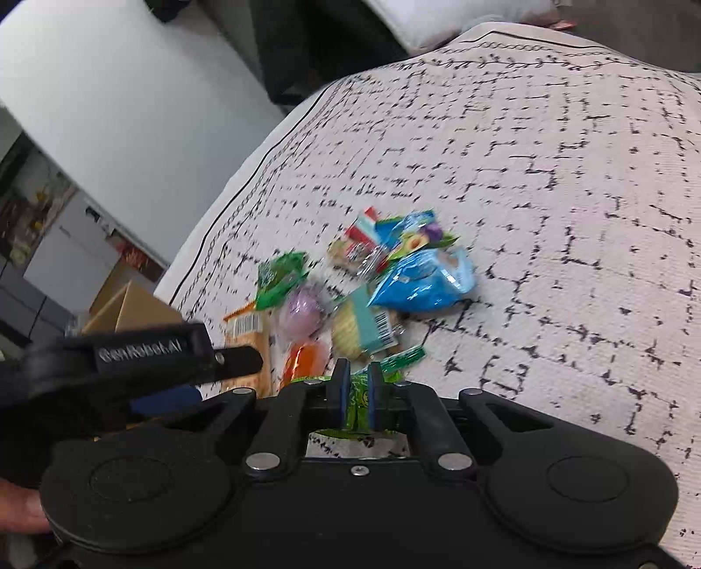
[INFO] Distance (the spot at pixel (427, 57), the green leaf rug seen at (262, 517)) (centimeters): can't see any green leaf rug
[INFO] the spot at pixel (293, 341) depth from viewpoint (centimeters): 23.1
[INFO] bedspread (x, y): (569, 219)
